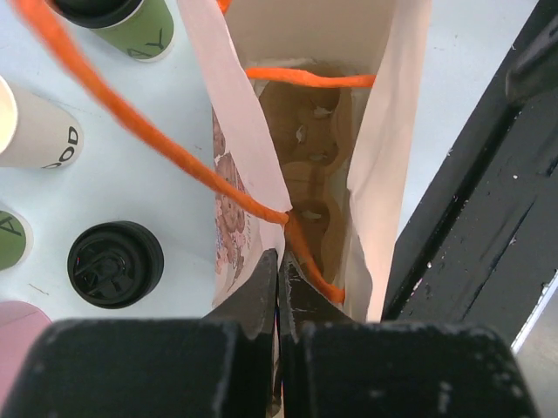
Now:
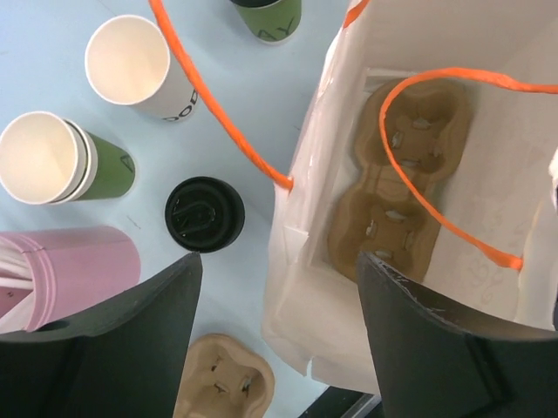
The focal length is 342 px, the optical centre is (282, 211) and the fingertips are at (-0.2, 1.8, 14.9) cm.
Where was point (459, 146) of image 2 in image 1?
[347, 133]
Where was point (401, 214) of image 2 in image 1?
[315, 213]
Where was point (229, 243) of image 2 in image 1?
[150, 290]
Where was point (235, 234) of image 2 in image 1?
[155, 280]
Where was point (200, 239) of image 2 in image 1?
[114, 295]
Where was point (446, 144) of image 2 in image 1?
[336, 133]
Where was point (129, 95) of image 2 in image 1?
out of view
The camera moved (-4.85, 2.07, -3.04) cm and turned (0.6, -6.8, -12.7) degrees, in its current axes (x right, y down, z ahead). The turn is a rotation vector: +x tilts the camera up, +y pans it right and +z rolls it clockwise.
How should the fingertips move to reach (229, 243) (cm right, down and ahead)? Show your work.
In image 1: (150, 290)
Lens distortion: small
Without the rotation = (150, 290) rotated by (-0.6, 6.8, 12.7) degrees = (181, 265)
Disparity in x = 181 - 229 = -48 px
Pixels from centre = 181 - 282 = -101 px
Depth = (focal length * move right - pixels from centre * move ahead) / disparity = (342 * (-4.85) - (-101) * (-3.04)) / (-48) = (-1658.7 - 307.04) / (-48) = -1965.74 / (-48) = 41.0 cm
Right of the camera = (x - centre x) * depth / focal length = (229 - 282) * 41.0 / 342 = -6.4 cm
Down from the camera = (y - centre y) * depth / focal length = (243 - 211) * 41.0 / 342 = 3.8 cm
Offset = (right, down, depth) - fingertips = (-6.4, 3.8, 41.0) - (-0.2, 1.8, 14.9) = (-6.2, 2.0, 26.1) cm
Between the fingers? no
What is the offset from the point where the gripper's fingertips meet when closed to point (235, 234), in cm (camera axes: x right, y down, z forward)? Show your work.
In image 1: (155, 280)
Lens distortion: small
Without the rotation = (155, 280) rotated by (-0.6, 6.8, 12.7) degrees = (187, 257)
Disparity in x = 187 - 235 = -48 px
Pixels from centre = 187 - 282 = -95 px
Depth = (focal length * move right - pixels from centre * move ahead) / disparity = (342 * (-4.85) - (-95) * (-3.04)) / (-48) = (-1658.7 - 288.8) / (-48) = -1947.5 / (-48) = 40.6 cm
Right of the camera = (x - centre x) * depth / focal length = (235 - 282) * 40.6 / 342 = -5.6 cm
Down from the camera = (y - centre y) * depth / focal length = (234 - 211) * 40.6 / 342 = 2.7 cm
Offset = (right, down, depth) - fingertips = (-5.6, 2.7, 40.6) - (-0.2, 1.8, 14.9) = (-5.4, 0.9, 25.7) cm
Between the fingers? no
